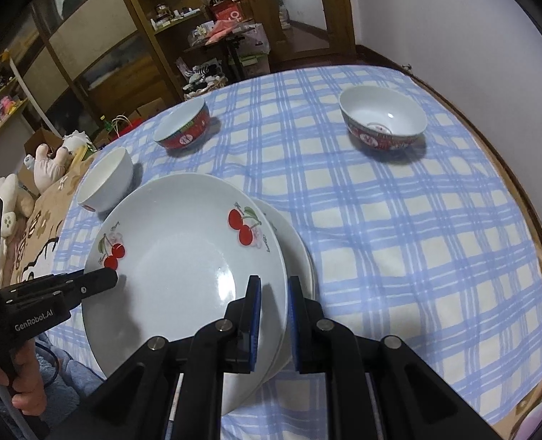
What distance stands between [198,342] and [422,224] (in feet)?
0.692

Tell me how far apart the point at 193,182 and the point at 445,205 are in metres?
0.248

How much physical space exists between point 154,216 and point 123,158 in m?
0.215

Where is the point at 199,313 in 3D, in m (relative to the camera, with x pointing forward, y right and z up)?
(0.150, -0.054, -0.070)

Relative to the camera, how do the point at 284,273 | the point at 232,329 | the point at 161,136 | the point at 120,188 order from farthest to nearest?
the point at 161,136 → the point at 120,188 → the point at 284,273 → the point at 232,329

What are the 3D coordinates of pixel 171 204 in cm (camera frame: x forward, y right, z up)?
(17.4, -8.4, 1.4)

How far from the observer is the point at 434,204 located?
18.5cm

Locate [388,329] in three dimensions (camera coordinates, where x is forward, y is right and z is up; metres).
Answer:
(0.138, 0.091, -0.084)

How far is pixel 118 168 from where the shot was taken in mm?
289

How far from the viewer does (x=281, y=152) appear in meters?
0.276

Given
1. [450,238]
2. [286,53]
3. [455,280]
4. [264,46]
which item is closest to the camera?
[455,280]

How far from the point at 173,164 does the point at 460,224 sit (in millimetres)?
402

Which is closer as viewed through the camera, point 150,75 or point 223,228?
point 223,228

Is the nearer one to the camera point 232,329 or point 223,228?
point 232,329

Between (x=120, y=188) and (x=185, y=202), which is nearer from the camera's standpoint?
(x=185, y=202)

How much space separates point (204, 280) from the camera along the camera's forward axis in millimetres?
160

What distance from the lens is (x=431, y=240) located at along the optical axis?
168 millimetres

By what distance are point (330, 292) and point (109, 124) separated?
1500 mm

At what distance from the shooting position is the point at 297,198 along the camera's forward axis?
23.3 cm

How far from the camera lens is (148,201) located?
0.567 ft

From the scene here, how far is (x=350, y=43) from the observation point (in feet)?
4.777

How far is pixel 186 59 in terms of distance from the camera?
1181 millimetres

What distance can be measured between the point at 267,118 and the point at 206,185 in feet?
0.713
